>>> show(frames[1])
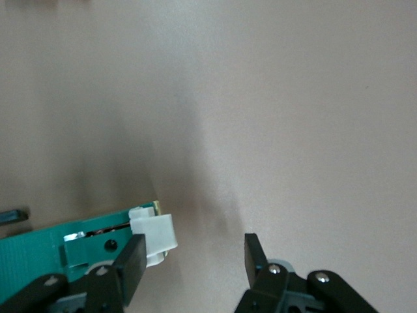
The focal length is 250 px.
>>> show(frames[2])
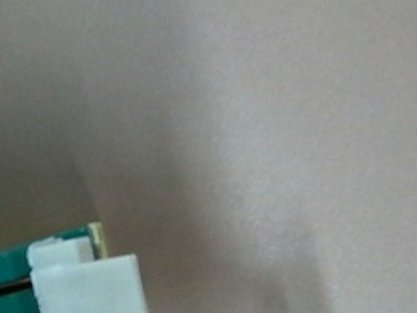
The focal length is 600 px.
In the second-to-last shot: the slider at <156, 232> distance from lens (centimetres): 16.3
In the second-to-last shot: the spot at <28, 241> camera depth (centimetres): 17.8
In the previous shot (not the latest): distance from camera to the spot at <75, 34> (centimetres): 23.0
